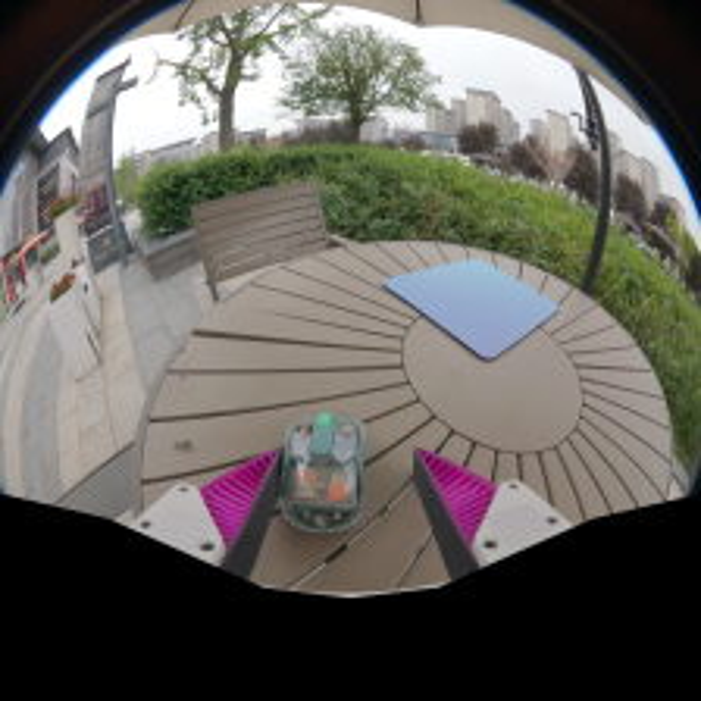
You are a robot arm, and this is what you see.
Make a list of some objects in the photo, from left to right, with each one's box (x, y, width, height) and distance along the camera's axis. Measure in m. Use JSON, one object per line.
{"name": "brown wooden chair", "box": [191, 182, 156, 118], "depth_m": 0.862}
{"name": "blue mouse pad", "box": [382, 260, 178, 100], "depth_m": 0.378}

